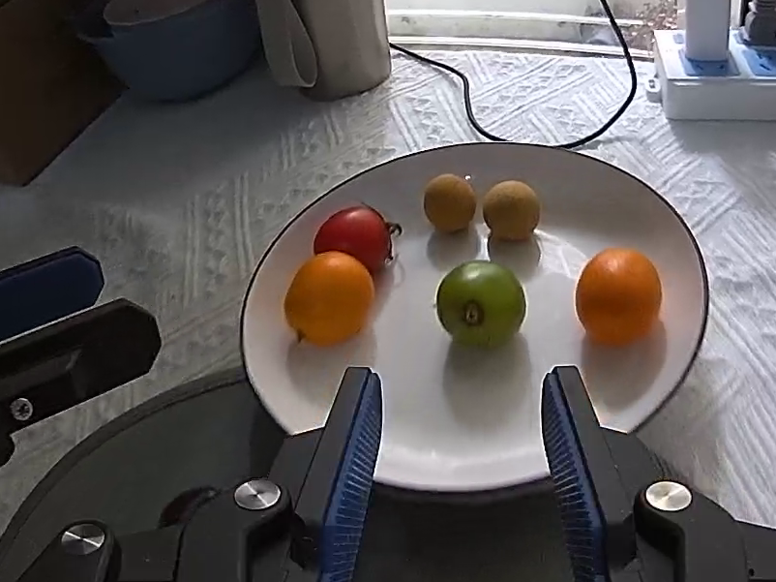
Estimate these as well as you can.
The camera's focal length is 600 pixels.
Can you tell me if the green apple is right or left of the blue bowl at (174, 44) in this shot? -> right
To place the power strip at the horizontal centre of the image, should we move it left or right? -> left
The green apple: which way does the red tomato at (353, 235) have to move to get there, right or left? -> right
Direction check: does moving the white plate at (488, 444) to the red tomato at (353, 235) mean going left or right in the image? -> left
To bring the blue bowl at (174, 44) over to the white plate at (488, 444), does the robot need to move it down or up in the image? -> down
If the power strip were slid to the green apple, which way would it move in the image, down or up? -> down
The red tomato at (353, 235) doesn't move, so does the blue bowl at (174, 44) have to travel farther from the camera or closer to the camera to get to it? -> closer
